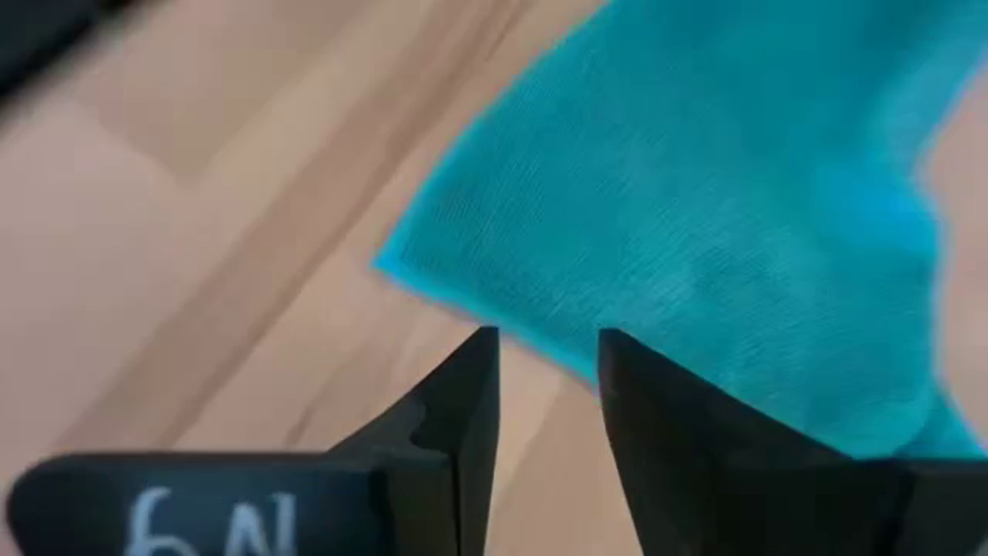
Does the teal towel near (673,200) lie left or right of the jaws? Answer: Right, judging by the image.
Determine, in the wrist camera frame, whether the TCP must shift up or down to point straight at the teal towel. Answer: Up in the wrist-cam view.
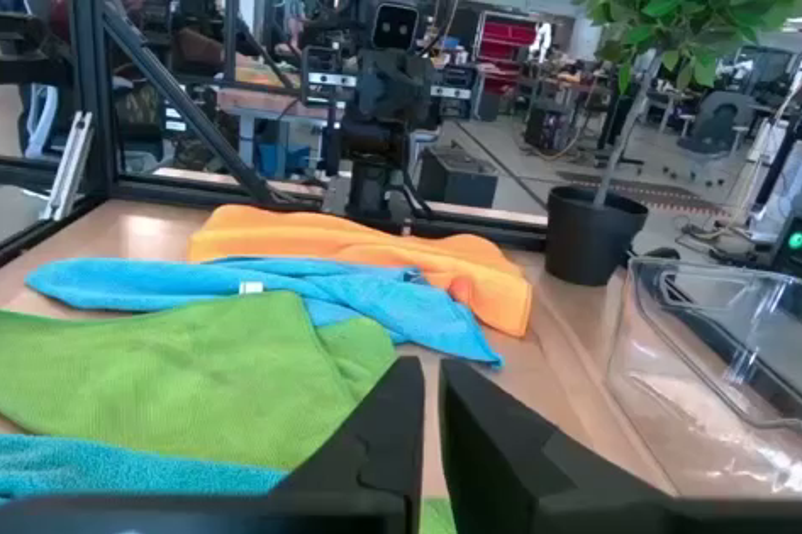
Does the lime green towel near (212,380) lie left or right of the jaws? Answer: Left, judging by the image.
